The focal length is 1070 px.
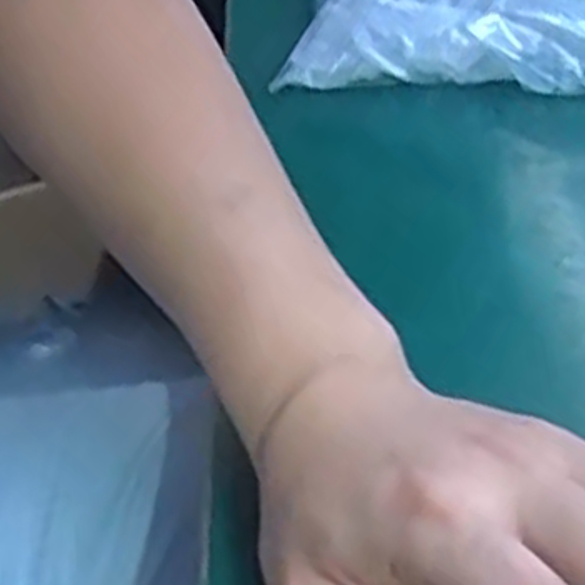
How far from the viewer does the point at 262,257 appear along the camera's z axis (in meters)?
0.35

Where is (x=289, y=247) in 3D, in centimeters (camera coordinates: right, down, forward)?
(-0.1, -1.5, 36.1)

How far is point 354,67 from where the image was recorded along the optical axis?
0.57 m

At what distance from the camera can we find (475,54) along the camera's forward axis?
0.55 metres

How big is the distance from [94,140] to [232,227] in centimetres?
6.9

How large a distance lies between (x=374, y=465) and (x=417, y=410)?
28 millimetres

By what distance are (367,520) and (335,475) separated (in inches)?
0.85

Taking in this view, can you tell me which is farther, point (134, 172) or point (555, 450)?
point (134, 172)

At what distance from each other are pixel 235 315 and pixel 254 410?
0.105 feet

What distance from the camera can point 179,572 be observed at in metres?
0.47

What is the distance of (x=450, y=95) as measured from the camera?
56.1 centimetres

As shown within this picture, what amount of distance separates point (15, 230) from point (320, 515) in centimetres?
88.3

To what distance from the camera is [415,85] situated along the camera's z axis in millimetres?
568

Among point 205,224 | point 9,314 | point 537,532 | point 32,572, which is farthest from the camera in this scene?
point 9,314

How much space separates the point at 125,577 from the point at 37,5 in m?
0.23

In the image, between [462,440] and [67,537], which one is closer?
[462,440]

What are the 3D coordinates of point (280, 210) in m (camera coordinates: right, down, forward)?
(-0.004, -0.028, 0.376)

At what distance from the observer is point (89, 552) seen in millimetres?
470

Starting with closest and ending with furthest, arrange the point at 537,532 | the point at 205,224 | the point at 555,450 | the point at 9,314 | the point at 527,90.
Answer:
1. the point at 537,532
2. the point at 555,450
3. the point at 205,224
4. the point at 527,90
5. the point at 9,314

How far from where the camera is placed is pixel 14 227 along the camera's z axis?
3.667ft

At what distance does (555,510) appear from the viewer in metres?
0.27

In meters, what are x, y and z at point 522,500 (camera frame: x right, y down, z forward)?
(0.059, 0.053, 0.270)

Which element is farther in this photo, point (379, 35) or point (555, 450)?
point (379, 35)
